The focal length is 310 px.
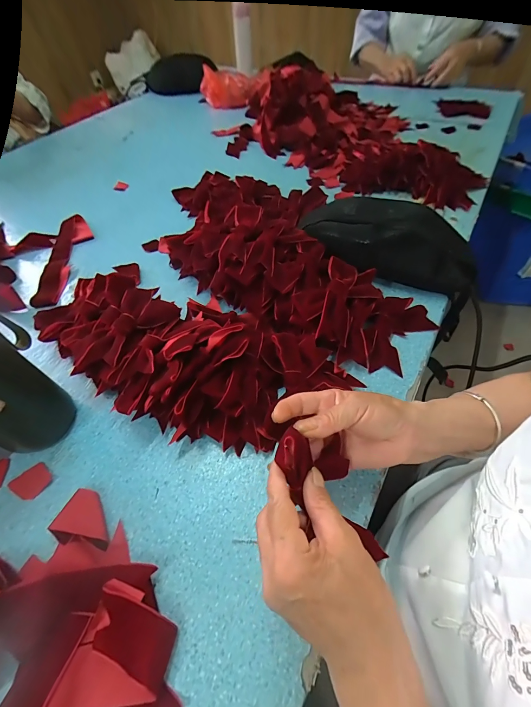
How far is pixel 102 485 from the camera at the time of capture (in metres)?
0.327

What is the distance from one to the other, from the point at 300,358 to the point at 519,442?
212 mm

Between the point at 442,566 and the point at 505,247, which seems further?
the point at 505,247

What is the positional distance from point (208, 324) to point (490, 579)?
0.328 meters

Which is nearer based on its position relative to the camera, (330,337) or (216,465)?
(216,465)

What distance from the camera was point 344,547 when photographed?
0.637 feet

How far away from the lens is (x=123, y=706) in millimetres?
229

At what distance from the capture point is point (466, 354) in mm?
1107

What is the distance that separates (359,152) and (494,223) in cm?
65.0

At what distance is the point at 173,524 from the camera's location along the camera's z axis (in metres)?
0.301

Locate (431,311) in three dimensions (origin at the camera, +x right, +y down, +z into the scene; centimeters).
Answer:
(23.9, -6.1, 44.1)

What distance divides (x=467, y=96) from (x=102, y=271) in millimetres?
1084

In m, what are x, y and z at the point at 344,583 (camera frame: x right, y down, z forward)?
(0.046, 0.135, 0.179)

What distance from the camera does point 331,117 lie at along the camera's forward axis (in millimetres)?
756

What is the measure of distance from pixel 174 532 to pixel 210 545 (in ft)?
0.126

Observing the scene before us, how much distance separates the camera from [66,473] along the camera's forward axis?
1.102ft

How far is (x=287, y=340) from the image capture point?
1.205 ft

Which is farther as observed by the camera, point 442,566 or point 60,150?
point 60,150

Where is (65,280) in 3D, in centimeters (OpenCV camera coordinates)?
(-33.8, -12.4, 51.7)

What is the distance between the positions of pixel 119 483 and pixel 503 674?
1.078ft

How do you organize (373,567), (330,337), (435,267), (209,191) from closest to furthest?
(373,567)
(330,337)
(435,267)
(209,191)

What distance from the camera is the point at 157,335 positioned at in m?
0.370

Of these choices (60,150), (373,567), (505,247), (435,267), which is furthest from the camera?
(505,247)
